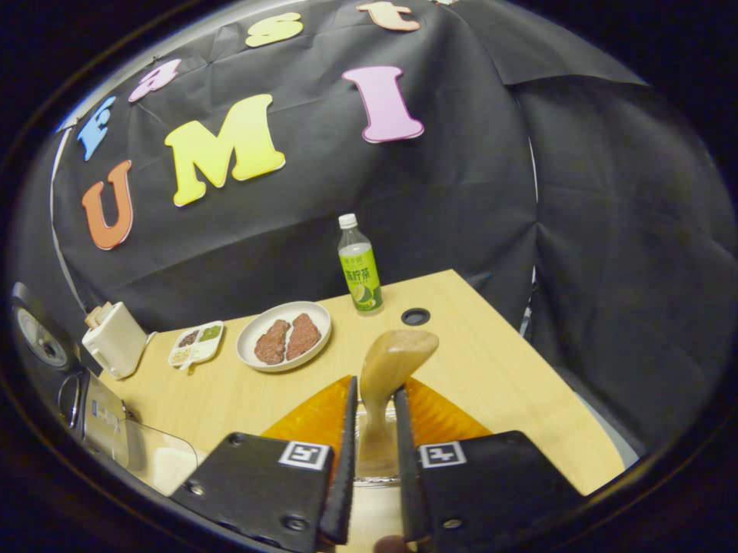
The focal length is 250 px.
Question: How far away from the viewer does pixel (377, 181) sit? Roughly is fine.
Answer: 0.60m

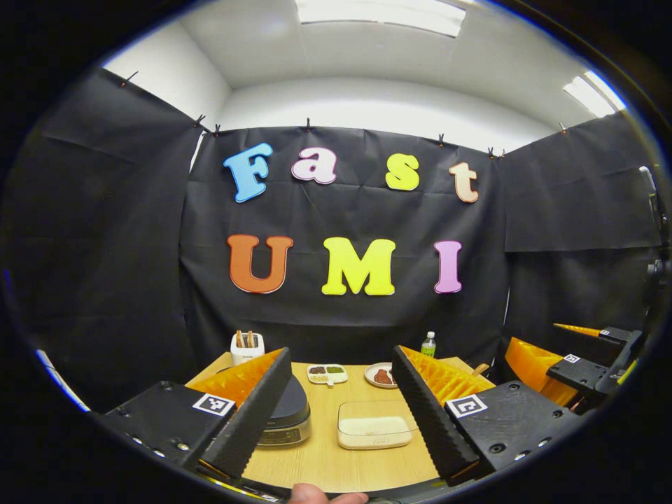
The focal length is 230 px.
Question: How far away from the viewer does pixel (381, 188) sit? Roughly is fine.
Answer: 1.03m

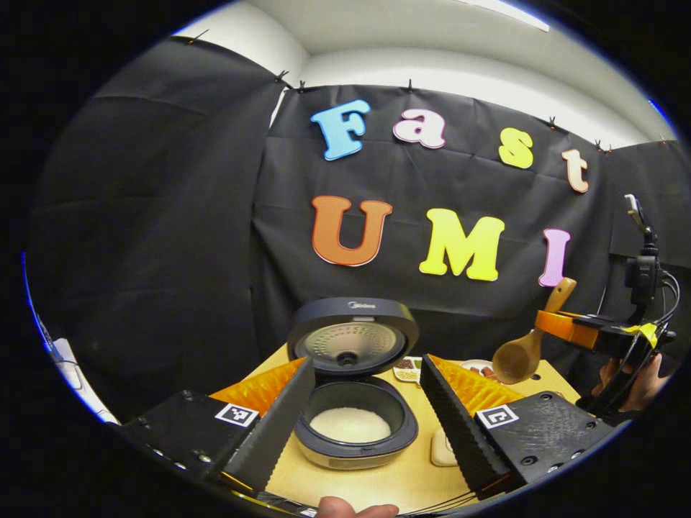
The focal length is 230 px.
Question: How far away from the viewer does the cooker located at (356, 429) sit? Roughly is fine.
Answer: 0.36m

